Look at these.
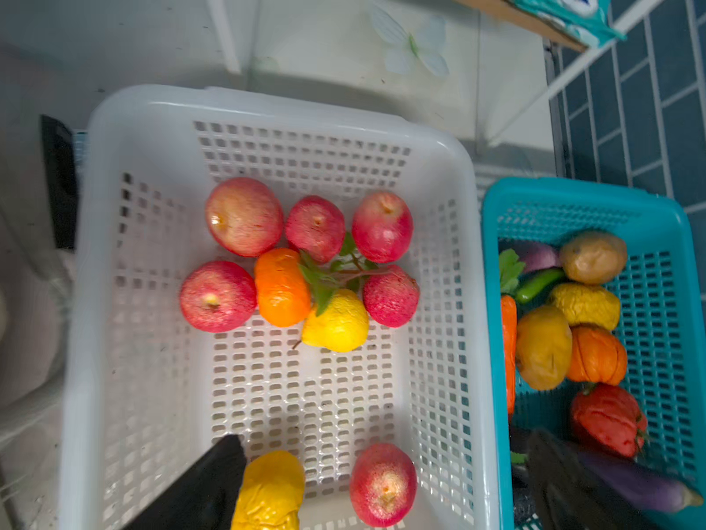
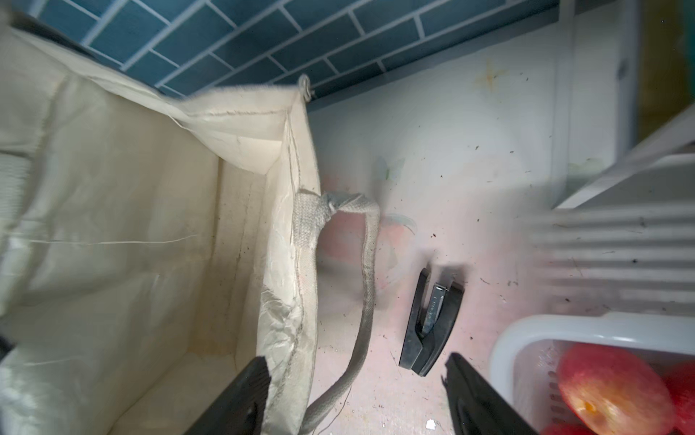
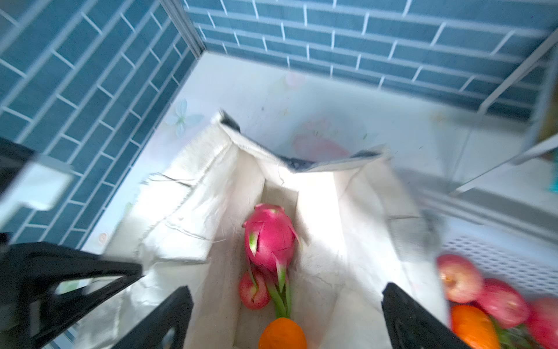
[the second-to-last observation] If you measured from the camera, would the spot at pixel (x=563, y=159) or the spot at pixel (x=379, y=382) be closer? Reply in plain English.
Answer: Depth-wise, of the spot at pixel (x=563, y=159) and the spot at pixel (x=379, y=382), the nearer is the spot at pixel (x=563, y=159).
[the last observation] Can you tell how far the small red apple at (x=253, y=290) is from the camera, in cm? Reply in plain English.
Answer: The small red apple at (x=253, y=290) appears at a camera distance of 31.4 centimetres.
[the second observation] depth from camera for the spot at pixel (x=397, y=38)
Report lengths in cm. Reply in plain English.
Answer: From the lens, the spot at pixel (x=397, y=38) is about 30.6 centimetres away.
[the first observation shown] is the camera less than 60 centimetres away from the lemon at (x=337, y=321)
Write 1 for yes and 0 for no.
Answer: 1
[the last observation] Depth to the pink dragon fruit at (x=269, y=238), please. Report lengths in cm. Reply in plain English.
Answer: The range from the camera to the pink dragon fruit at (x=269, y=238) is 30.0 centimetres.
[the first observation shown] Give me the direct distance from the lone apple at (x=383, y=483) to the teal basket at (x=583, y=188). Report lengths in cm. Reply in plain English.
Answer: distance from the lone apple at (x=383, y=483) to the teal basket at (x=583, y=188) is roughly 31.0 centimetres
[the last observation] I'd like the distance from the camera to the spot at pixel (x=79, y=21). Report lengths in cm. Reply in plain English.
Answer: From the look of it, the spot at pixel (x=79, y=21) is 39.5 centimetres from the camera.
